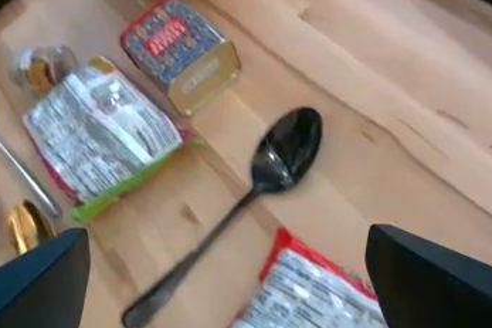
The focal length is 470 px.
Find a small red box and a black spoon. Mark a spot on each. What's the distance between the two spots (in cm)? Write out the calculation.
Small red box: pixel (175, 51), depth ≈ 36.4 cm
Black spoon: pixel (231, 210), depth ≈ 34.0 cm
Offset across the image ≈ 13.0 cm
Depth offset = 36.4 − 34.0 = 2.4 cm
Straight-line distance = √(offset across the image² + depth offset²) = √(13.0² + 2.4²) = 13.2 cm
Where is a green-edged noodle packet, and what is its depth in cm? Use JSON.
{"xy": [98, 134], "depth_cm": 36.7}
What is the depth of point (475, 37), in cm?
33.8
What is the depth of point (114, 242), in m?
0.362
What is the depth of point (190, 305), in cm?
32.2
